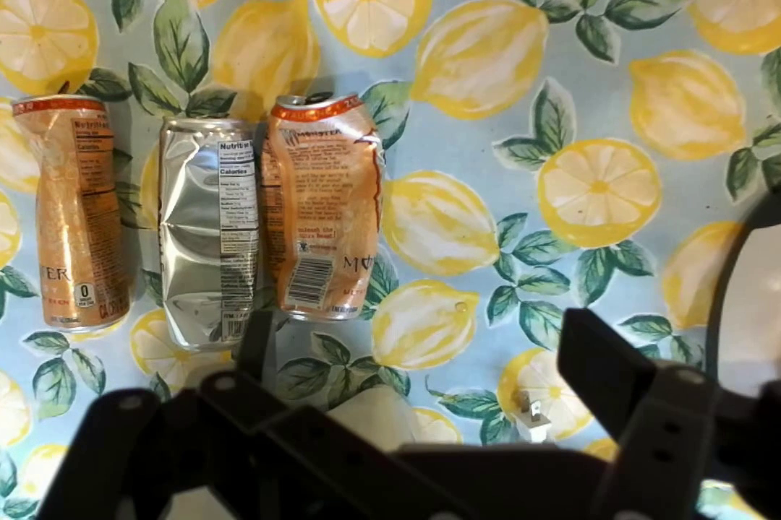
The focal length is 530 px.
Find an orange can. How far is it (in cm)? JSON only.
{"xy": [80, 209], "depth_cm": 34.0}
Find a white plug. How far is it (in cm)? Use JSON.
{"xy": [532, 423], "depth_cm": 39.1}
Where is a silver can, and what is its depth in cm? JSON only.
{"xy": [207, 232], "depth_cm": 34.6}
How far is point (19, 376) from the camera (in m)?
0.440
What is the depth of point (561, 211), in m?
0.368
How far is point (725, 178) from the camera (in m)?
0.353
